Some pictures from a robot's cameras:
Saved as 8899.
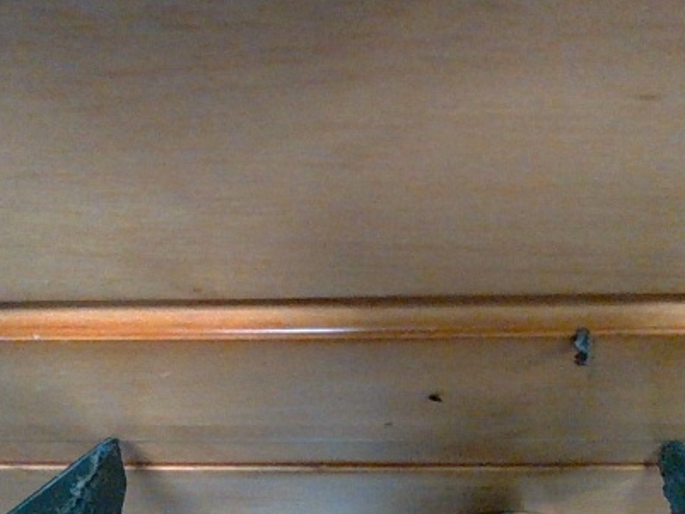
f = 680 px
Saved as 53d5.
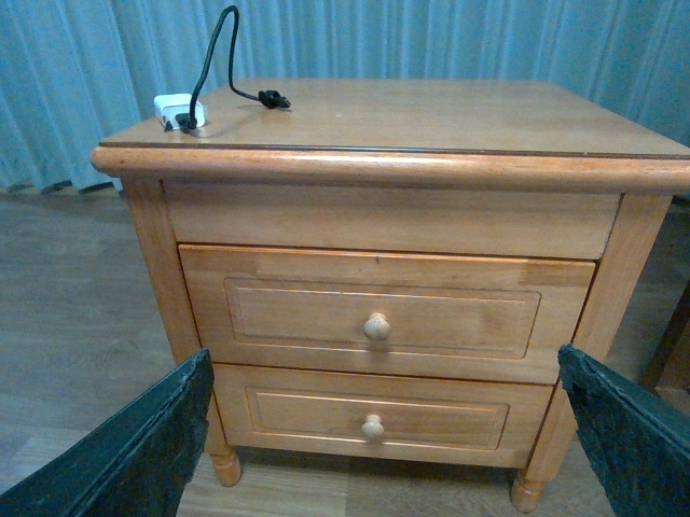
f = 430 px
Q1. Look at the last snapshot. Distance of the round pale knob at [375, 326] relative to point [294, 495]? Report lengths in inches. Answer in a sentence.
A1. The distance from point [294, 495] to the round pale knob at [375, 326] is 14.0 in.

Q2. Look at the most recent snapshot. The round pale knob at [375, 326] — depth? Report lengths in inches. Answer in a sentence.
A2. The depth of the round pale knob at [375, 326] is 15.8 in.

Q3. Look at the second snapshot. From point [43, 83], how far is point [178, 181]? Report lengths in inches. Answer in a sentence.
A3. Measured point to point, point [43, 83] and point [178, 181] are 49.8 in apart.

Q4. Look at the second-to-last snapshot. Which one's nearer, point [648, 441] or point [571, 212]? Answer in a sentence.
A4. For point [648, 441] versus point [571, 212], closer to the camera is point [571, 212].

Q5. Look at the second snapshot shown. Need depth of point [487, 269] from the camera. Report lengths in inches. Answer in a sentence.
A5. Seen from the camera, point [487, 269] lies at a depth of 14.9 in.

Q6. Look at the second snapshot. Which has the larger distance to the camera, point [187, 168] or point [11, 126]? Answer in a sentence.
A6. Of point [187, 168] and point [11, 126], the camera is farther from point [11, 126].

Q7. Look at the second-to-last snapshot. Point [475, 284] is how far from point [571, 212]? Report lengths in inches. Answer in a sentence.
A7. Point [571, 212] and point [475, 284] are 0.5 in apart.

